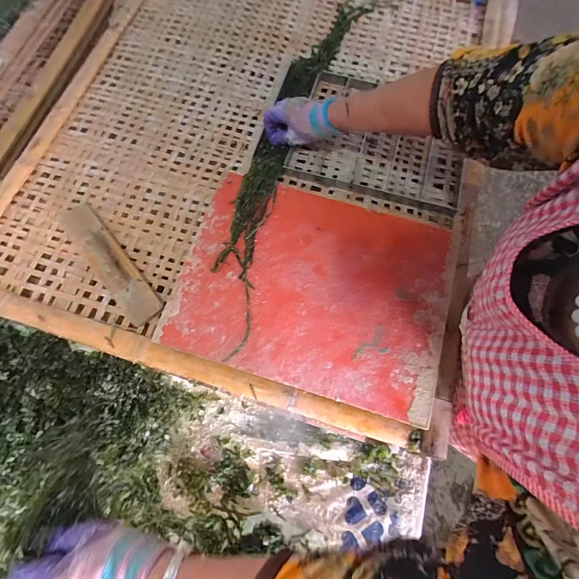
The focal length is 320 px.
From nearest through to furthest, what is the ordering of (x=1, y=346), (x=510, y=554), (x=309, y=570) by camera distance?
(x=510, y=554)
(x=309, y=570)
(x=1, y=346)

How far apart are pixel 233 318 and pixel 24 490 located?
0.36 m

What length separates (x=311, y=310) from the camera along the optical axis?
0.48 metres

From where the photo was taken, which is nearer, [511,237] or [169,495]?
[511,237]

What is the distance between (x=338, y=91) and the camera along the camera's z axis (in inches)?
26.55

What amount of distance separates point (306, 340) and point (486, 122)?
13.49 inches

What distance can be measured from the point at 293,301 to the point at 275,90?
470mm

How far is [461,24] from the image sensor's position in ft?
2.43

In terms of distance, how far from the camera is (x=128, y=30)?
2.315ft

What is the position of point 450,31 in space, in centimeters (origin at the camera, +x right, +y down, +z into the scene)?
(36.6, -58.8, 73.3)

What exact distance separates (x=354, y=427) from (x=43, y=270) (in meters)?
0.54

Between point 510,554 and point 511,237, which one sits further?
point 511,237

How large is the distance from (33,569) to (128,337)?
0.26 meters

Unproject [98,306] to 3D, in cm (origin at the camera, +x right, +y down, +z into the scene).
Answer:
(-29.8, 2.6, 50.3)

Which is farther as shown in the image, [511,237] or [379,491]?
[379,491]

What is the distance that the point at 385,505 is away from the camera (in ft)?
1.58

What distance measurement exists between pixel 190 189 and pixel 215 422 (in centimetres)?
40.0

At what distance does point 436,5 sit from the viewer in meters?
0.78

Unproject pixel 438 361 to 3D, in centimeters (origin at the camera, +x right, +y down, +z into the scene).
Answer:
(21.4, 10.3, 46.3)

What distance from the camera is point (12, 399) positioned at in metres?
0.52

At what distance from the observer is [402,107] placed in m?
0.41

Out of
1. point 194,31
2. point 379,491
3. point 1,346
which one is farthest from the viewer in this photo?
point 194,31

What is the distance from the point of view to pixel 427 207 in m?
0.56
